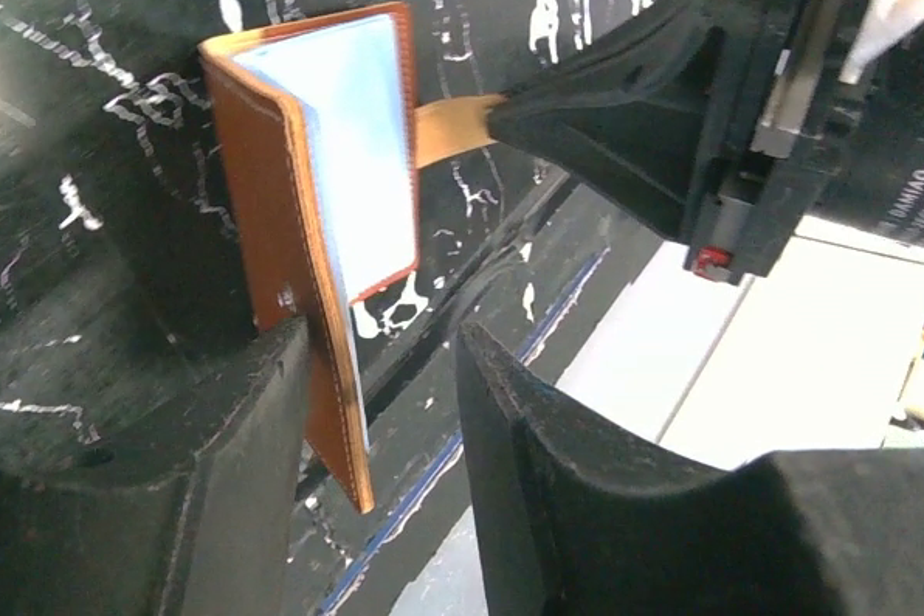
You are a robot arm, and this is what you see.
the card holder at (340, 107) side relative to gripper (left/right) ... Left
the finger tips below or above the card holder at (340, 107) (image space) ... Below
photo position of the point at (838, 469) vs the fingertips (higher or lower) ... Lower
